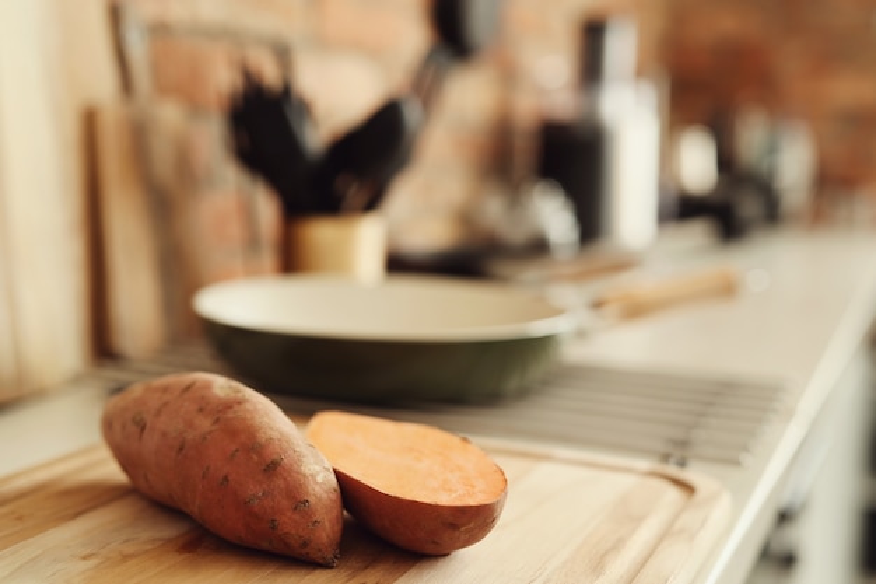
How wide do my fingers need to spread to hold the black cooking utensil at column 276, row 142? 0.068 m
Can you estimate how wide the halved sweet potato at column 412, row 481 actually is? 0.068 m
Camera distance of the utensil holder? 1.441 m
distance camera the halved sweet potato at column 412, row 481 0.857 m
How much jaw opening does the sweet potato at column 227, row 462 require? 0.078 m
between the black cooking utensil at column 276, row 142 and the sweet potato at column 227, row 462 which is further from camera The black cooking utensil
